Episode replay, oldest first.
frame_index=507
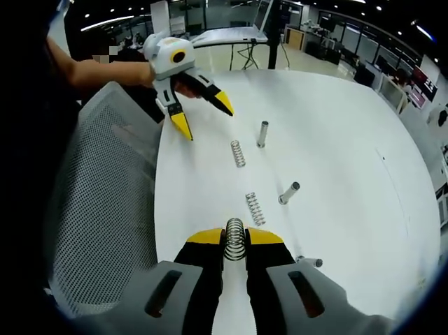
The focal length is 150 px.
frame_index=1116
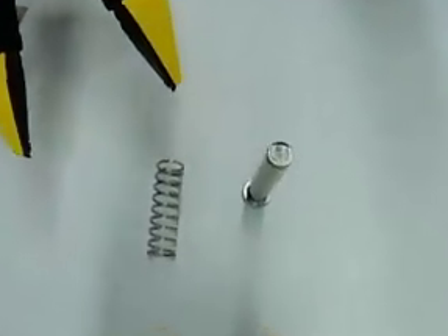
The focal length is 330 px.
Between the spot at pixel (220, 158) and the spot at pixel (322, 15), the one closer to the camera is the spot at pixel (220, 158).
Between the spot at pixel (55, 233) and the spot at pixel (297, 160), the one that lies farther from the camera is the spot at pixel (297, 160).
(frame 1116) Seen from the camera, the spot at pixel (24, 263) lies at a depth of 6 inches.
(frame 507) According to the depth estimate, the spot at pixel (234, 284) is 6 inches from the camera.
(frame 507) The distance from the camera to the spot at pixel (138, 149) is 10 inches.
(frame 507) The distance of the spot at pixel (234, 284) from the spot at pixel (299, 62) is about 150 inches.
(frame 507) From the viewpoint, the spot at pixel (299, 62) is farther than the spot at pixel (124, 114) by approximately 90 inches.
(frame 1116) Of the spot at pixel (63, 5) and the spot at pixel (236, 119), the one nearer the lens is the spot at pixel (236, 119).
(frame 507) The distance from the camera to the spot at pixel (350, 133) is 12 inches.
